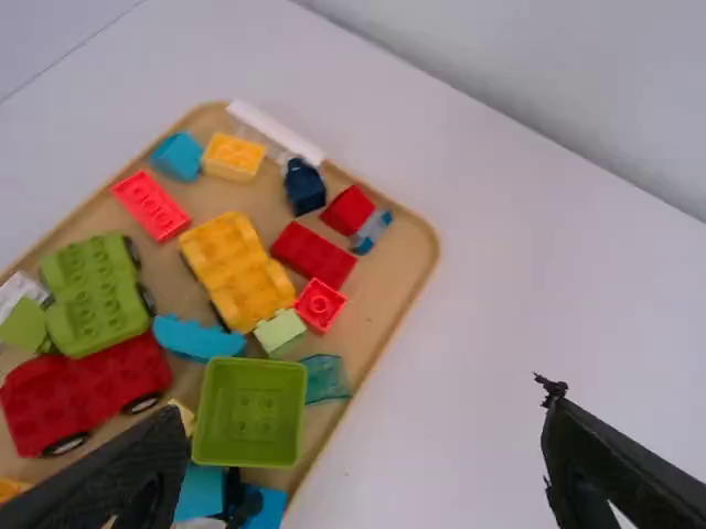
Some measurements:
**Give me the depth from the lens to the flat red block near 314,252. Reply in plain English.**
Roughly 34.8 centimeters.

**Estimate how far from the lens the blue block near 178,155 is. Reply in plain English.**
The camera is 36.1 centimeters from the blue block near 178,155.

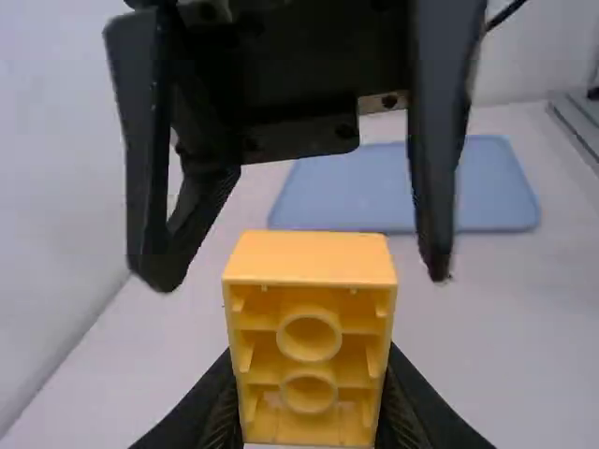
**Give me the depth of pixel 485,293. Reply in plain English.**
Roughly 40.2 centimeters.

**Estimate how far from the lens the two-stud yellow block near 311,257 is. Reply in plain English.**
The camera is 7.5 centimeters from the two-stud yellow block near 311,257.

